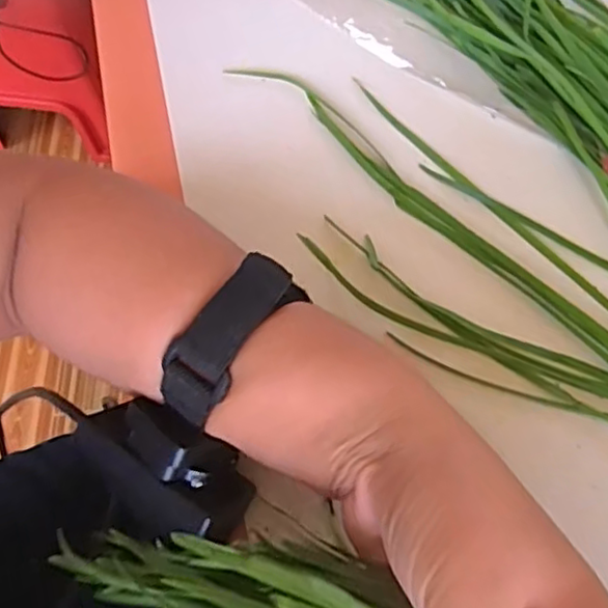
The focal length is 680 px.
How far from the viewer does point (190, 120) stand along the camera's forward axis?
1.305 ft

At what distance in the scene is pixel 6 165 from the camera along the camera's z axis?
29.9cm

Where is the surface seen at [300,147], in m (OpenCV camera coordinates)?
(-0.002, -0.088, 0.377)

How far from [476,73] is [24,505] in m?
0.376

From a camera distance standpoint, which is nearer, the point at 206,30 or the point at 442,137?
the point at 442,137

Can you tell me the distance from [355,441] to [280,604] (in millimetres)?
54

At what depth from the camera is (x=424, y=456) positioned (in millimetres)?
218

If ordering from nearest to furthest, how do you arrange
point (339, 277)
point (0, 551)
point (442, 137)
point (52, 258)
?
point (52, 258)
point (339, 277)
point (442, 137)
point (0, 551)

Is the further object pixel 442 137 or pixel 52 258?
pixel 442 137

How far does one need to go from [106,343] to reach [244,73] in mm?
204

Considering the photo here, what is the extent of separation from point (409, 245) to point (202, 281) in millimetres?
121

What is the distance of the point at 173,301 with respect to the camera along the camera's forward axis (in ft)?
0.880

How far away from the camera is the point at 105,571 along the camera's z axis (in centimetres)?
28.9

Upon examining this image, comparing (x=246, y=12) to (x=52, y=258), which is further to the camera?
(x=246, y=12)

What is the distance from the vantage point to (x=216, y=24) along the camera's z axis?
427 millimetres

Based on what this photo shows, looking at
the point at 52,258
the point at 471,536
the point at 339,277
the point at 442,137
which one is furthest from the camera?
the point at 442,137

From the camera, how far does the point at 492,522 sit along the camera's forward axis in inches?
8.08

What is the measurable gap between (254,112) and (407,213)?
112 millimetres

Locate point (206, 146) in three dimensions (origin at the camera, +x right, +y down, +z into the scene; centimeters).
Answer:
(-5.5, -9.1, 38.7)

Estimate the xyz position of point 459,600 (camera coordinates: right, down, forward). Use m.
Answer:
(0.041, 0.076, 0.190)

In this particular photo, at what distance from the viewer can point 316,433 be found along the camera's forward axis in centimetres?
24.7

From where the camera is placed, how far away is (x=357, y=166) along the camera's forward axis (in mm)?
365
